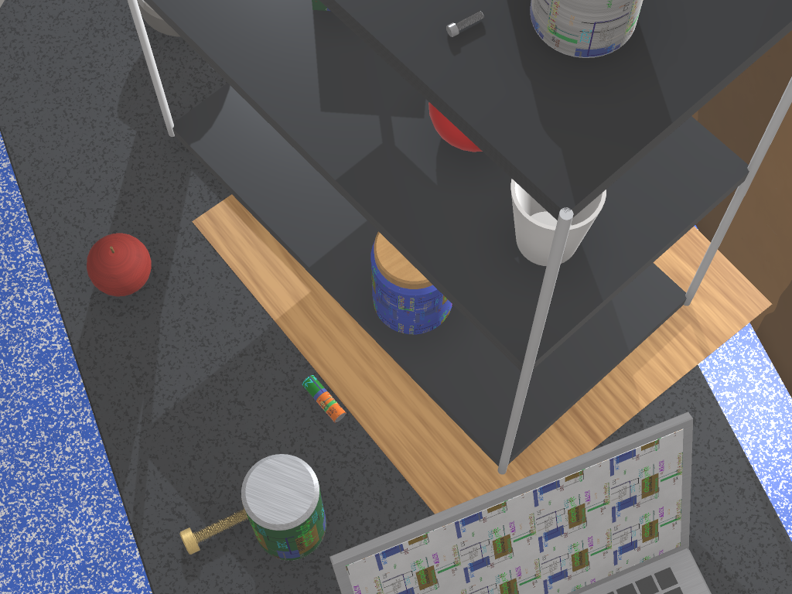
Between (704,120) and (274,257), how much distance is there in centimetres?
79.6

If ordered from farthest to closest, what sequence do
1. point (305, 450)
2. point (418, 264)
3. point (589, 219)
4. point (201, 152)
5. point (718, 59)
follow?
point (201, 152), point (305, 450), point (418, 264), point (589, 219), point (718, 59)

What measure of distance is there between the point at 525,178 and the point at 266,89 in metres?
0.383

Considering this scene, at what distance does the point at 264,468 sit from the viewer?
1.126 metres

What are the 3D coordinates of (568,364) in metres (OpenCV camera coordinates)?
(0.166, 0.065, 1.275)

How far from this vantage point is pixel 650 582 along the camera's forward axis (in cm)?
119.5

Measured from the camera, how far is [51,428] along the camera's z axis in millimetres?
1907

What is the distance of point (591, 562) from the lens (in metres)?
1.164

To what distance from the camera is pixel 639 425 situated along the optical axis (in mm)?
1268

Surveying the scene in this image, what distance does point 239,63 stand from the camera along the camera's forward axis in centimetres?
111.2

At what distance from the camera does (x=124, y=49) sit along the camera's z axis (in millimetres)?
1441

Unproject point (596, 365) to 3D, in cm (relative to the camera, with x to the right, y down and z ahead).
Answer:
(19.2, 6.6, 127.5)

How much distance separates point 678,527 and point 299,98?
500 millimetres

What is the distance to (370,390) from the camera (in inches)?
50.46

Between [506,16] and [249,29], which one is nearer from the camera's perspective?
[506,16]

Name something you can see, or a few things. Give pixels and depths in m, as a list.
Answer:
- battery [323, 398]: 1.265 m
- can [285, 506]: 1.113 m

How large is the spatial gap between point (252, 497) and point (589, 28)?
52.3cm

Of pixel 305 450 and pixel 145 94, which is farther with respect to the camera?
pixel 145 94
